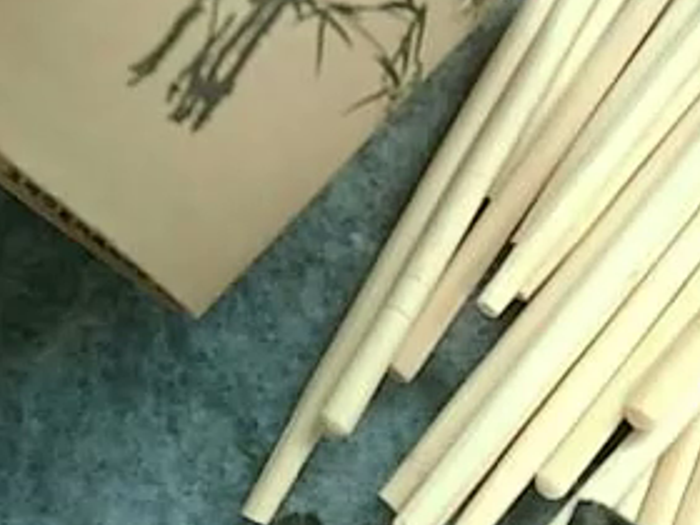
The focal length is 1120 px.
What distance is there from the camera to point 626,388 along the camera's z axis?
17.3 centimetres

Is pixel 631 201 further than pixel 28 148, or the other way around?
pixel 631 201

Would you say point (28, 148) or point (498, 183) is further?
point (498, 183)

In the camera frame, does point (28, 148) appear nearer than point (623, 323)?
Yes

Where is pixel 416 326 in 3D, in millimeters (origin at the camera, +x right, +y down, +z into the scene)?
(10, 10, 173)

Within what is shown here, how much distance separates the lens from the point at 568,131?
0.19 meters

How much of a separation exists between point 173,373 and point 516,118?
6.8 cm

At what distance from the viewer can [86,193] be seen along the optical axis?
4.84 inches

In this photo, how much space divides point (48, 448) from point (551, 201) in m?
0.09

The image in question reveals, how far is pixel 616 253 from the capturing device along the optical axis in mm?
177

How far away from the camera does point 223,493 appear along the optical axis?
168 millimetres

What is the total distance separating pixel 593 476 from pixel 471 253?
0.04m

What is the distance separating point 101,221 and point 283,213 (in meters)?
0.03

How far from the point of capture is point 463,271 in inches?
6.99

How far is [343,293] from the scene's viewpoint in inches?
7.07

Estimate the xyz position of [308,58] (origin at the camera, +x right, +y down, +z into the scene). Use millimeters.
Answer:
(-5, -23, 131)

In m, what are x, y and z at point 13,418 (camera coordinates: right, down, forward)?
(-0.049, 0.023, 0.167)

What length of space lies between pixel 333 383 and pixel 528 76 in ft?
0.20

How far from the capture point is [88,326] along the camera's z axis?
17.3 cm

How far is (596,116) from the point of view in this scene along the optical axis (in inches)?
7.38
